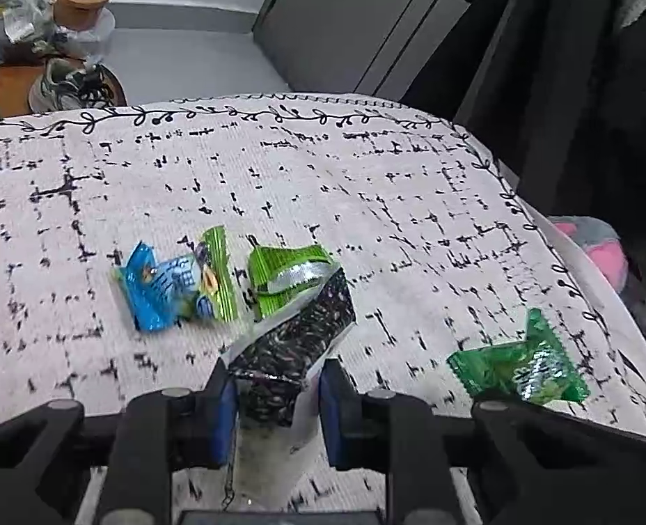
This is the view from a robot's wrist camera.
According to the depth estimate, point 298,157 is 346mm from the camera.
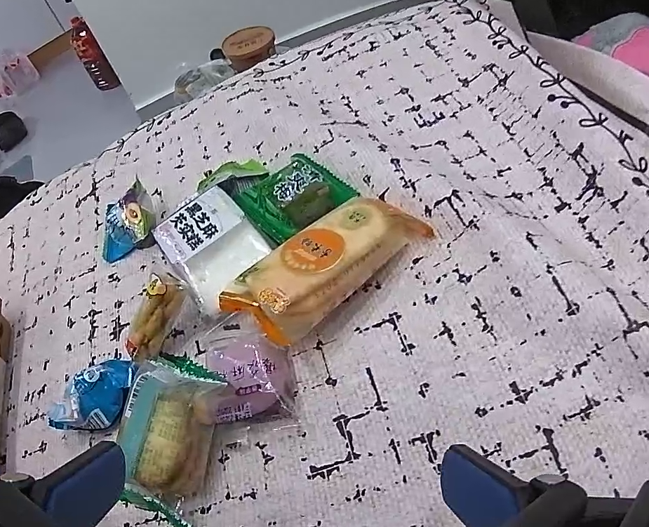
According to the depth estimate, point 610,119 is 255mm from the camera.
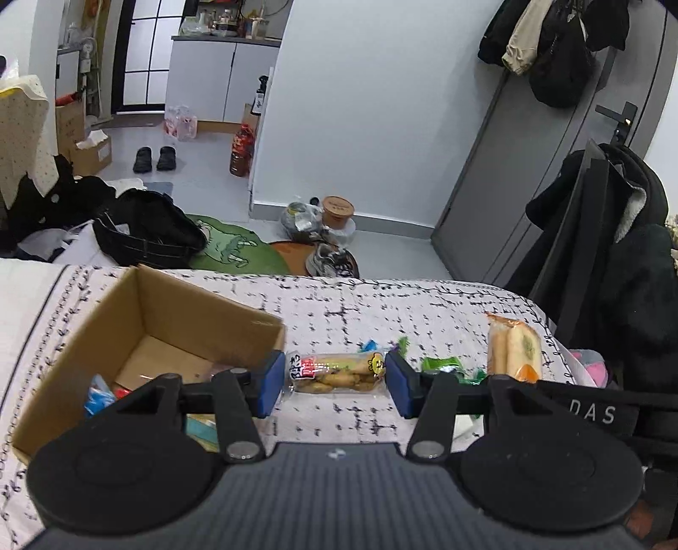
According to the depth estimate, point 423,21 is 871mm from the camera.
